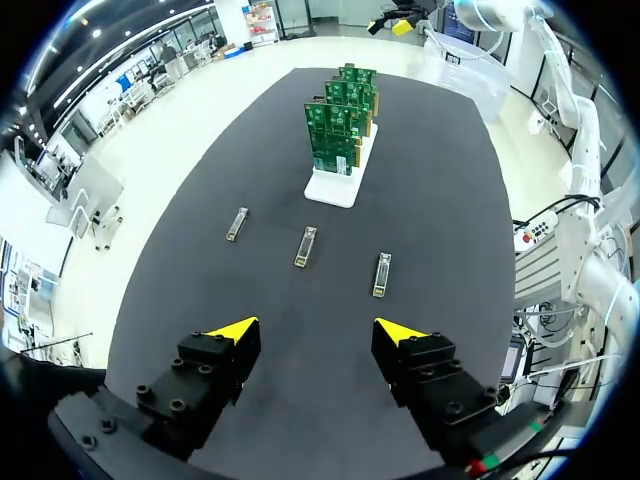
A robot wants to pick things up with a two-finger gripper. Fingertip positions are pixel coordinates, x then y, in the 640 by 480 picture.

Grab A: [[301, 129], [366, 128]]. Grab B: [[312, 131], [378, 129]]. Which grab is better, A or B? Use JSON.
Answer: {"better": "A", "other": "slips"}

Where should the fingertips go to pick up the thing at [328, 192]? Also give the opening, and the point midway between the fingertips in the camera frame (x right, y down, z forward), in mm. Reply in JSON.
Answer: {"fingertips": [[296, 128], [369, 124]], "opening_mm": 88, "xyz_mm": [13, -141, 224]}

